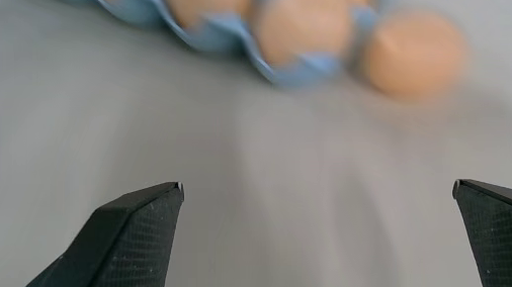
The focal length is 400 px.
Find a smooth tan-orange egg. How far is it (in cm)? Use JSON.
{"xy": [414, 58], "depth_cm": 19.2}
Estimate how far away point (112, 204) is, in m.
0.077
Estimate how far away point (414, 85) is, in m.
0.195
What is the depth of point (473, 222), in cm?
9.6
